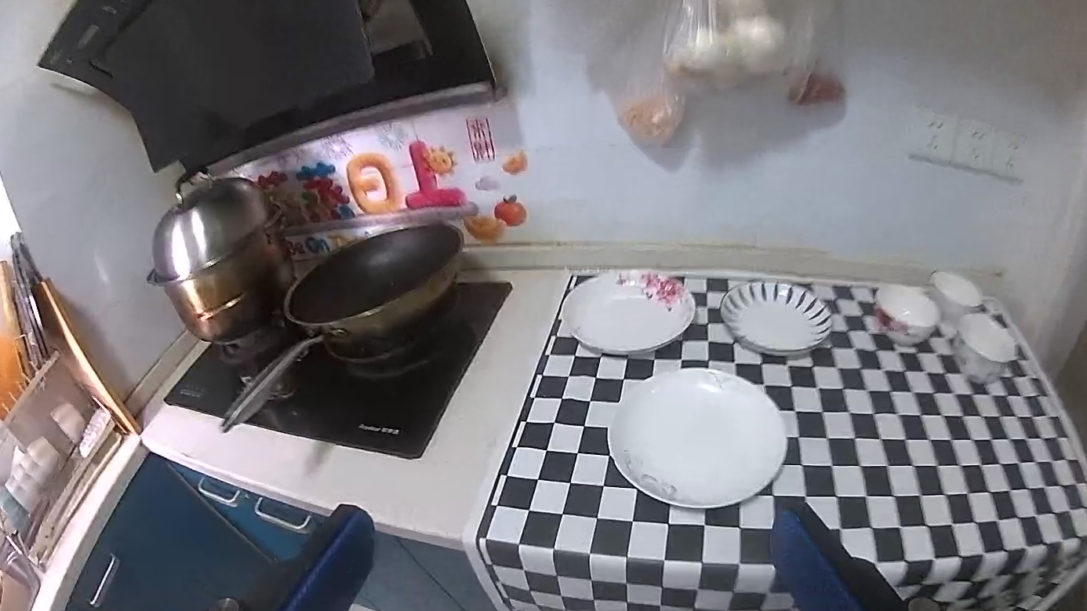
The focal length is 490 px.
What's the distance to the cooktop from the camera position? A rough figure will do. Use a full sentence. The cooktop lies at roughly 771 millimetres from the camera.
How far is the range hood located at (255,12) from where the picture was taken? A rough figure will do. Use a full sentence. From the viewpoint of this photo, the range hood located at (255,12) is 444 millimetres away.
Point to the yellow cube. I'd need a view that shows the yellow cube, and this one doesn't.
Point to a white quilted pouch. I don't see any white quilted pouch in this image.
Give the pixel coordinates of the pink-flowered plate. (627,312)
